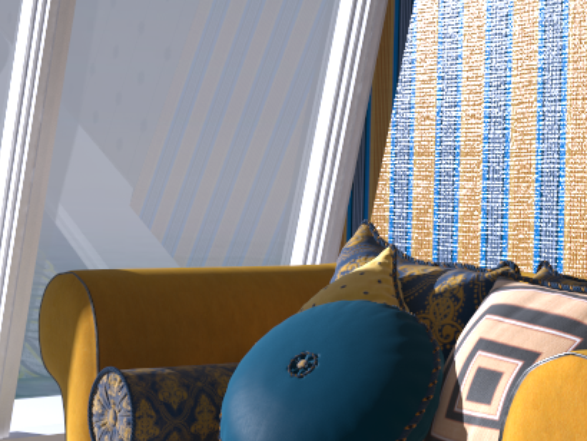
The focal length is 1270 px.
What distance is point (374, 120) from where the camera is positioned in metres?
5.24

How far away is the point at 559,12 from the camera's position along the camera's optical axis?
448 centimetres

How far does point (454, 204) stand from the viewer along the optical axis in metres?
4.89

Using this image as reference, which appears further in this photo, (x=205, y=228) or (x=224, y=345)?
(x=205, y=228)

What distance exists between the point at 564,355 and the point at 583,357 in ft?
0.11

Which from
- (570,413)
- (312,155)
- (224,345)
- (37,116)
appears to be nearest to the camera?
(570,413)

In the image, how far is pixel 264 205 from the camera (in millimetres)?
30099

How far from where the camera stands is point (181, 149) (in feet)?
95.8

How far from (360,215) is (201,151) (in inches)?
955

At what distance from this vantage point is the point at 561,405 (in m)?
1.76

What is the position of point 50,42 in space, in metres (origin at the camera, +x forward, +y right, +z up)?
(4.32, -0.83, 0.61)

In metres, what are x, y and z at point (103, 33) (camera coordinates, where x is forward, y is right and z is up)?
(28.17, -4.25, 4.18)

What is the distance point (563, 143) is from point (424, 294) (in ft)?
6.08

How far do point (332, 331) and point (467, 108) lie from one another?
2.50 m

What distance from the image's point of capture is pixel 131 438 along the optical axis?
2.67m

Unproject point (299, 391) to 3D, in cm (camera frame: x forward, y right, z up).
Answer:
(241, 1, -32)

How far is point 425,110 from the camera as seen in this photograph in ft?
16.4

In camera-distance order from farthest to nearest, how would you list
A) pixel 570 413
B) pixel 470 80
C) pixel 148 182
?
pixel 148 182 > pixel 470 80 > pixel 570 413

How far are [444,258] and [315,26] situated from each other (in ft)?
84.3

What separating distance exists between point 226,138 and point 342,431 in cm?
2741

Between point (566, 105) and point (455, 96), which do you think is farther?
point (455, 96)

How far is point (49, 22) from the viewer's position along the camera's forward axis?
4.29 metres
